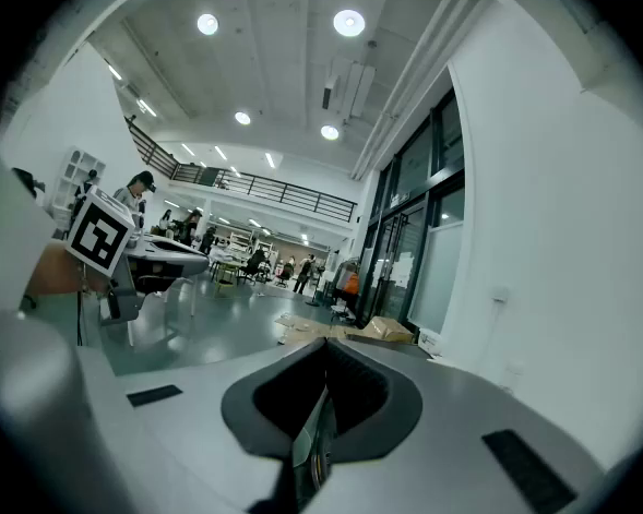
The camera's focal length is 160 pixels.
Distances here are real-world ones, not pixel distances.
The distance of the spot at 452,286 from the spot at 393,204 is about 2.08 metres.
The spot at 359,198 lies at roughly 5.51 metres from the camera.
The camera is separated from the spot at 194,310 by 1.96 metres.
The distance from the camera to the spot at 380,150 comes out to 4.01 metres.
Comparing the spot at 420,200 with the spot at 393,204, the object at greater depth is the spot at 393,204.
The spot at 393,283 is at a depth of 2.50 metres.
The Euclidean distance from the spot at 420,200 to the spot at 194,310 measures 3.70 metres.
